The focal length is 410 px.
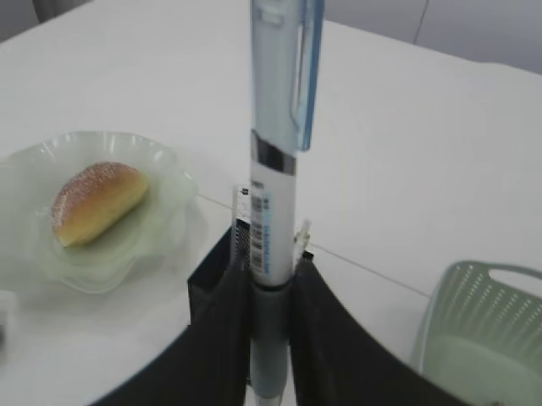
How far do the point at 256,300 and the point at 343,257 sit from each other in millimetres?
373

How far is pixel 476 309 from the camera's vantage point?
0.39 meters

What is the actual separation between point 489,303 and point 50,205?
1.544 feet

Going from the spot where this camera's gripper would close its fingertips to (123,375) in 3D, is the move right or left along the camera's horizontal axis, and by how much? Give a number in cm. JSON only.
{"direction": "left", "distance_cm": 12.7}

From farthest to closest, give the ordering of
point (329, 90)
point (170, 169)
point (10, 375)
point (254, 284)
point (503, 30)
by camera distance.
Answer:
1. point (503, 30)
2. point (329, 90)
3. point (170, 169)
4. point (10, 375)
5. point (254, 284)

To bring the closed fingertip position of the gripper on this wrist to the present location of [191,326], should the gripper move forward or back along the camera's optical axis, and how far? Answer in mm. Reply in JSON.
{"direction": "back", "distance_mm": 38}

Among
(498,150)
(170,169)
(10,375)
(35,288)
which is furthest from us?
(498,150)

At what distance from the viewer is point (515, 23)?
88.0 cm

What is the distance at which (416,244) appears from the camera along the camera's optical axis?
491mm

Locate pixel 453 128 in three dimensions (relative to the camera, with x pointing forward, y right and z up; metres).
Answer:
(0.668, 0.289, 0.095)

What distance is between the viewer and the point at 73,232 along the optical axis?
41.3 cm

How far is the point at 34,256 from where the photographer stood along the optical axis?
43.1cm

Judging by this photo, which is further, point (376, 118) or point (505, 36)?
point (505, 36)

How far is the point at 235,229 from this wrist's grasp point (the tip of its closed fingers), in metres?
0.22

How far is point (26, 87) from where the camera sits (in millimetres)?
659

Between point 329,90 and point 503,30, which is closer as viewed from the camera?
point 329,90

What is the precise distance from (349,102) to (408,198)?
0.745ft

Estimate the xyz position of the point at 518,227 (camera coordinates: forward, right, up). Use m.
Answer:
(0.521, 0.306, -0.050)

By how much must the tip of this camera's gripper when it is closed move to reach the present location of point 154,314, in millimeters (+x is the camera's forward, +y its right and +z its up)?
(281, -113, -97)

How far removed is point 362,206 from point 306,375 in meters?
0.45

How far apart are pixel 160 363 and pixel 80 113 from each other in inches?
24.69

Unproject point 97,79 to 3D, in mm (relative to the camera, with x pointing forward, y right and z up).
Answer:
(690, -289, 177)

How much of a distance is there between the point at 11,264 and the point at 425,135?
1.870ft

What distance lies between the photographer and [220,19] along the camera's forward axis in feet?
2.93

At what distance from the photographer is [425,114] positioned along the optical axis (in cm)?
69.3

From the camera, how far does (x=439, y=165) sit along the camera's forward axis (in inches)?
23.55

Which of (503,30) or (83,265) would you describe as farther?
(503,30)
